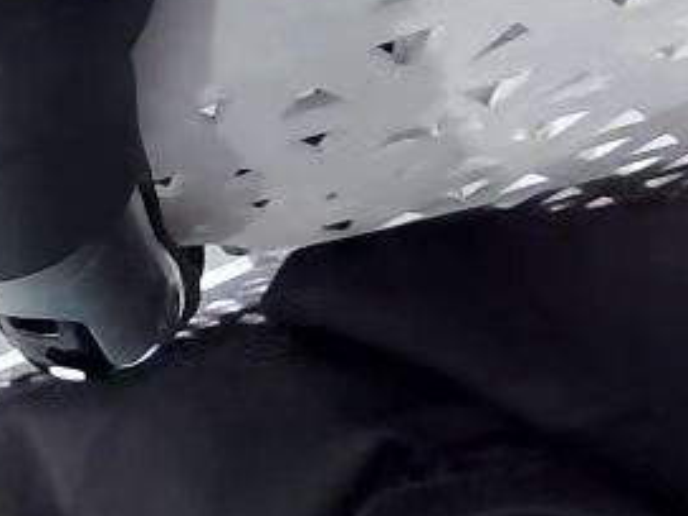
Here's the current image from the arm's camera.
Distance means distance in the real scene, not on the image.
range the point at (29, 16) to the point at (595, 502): 9.3cm.
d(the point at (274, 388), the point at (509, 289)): 4.0cm.
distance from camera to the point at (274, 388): 12.7cm.
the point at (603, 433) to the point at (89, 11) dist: 9.3cm.
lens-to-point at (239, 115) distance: 9.7cm.
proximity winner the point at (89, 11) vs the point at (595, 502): The point at (89, 11).
